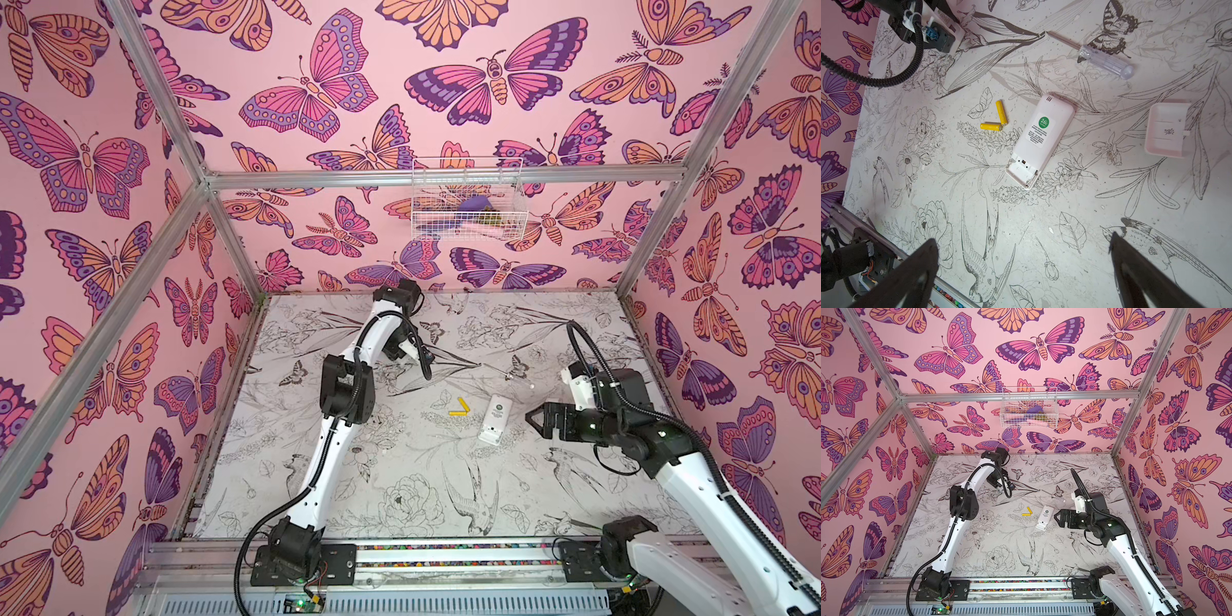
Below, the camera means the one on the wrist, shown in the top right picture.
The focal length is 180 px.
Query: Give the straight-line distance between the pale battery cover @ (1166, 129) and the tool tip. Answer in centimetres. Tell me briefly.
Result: Around 20.2 cm, I'd say.
